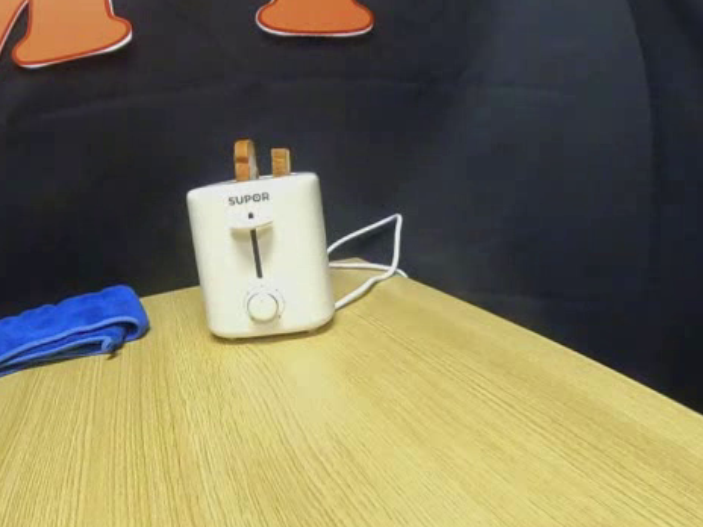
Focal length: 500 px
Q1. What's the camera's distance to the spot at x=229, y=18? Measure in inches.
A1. 24.7 inches or so.

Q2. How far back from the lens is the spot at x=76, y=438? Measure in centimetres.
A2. Approximately 29.5 centimetres.

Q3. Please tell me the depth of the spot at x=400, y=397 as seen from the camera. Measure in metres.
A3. Around 0.339 metres.

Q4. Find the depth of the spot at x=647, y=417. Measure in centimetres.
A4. I'd say 28.2 centimetres.

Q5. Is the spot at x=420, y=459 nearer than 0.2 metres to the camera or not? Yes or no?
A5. No.

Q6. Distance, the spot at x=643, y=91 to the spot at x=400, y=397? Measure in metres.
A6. The distance is about 0.706 metres.

